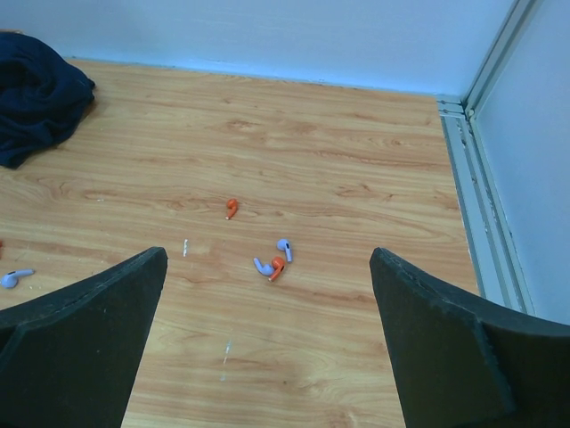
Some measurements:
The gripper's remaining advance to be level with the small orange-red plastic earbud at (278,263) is 14.9 centimetres.
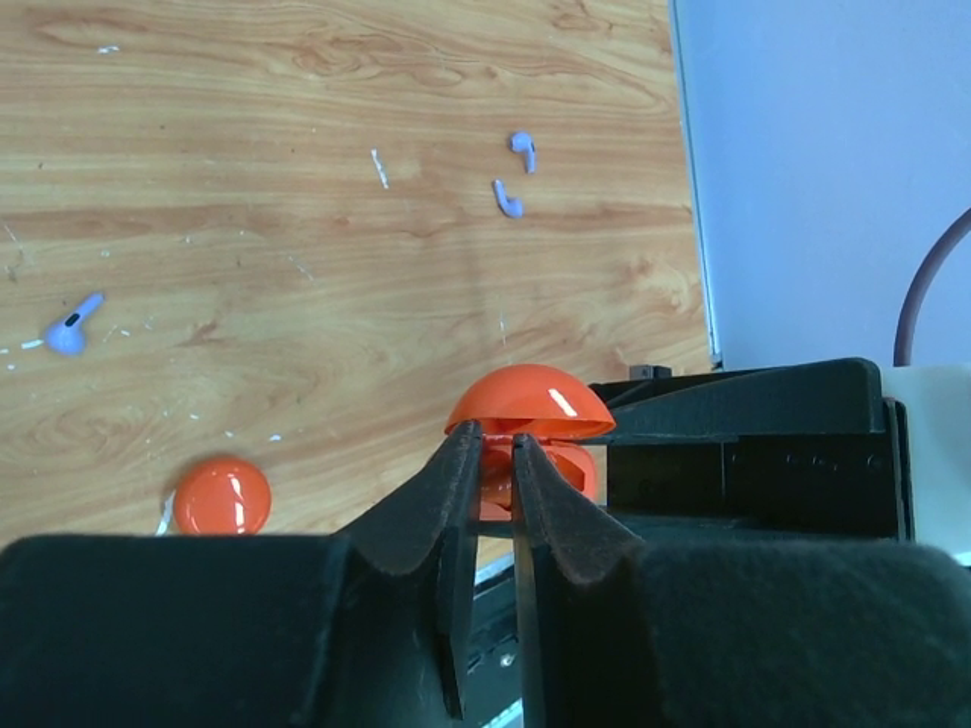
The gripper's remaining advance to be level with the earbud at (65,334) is 10.2 centimetres.
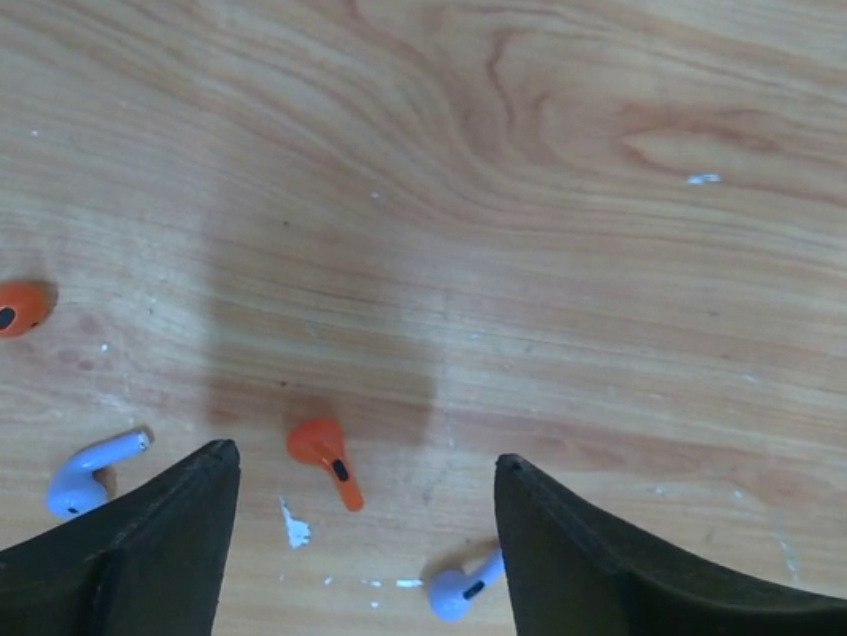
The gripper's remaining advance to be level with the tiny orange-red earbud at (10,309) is 2.8 centimetres.
